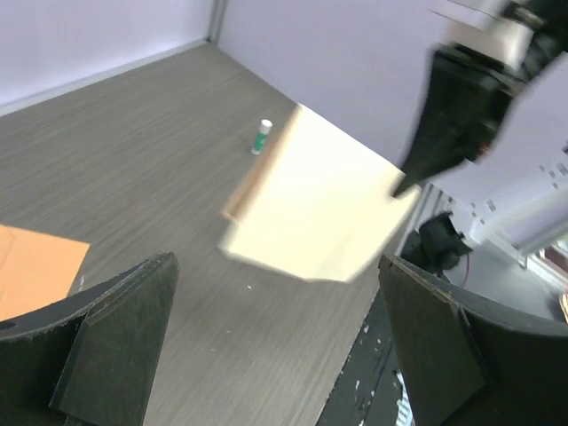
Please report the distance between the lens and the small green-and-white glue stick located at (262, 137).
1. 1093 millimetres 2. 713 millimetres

2

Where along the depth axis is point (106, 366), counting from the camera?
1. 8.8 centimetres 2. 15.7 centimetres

1

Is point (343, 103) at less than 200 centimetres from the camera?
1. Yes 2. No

1

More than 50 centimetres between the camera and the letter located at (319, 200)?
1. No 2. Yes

1

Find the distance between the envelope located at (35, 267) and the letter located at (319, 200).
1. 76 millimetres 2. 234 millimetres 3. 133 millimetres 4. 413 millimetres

4

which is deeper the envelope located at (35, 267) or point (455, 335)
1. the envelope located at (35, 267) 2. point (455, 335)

1

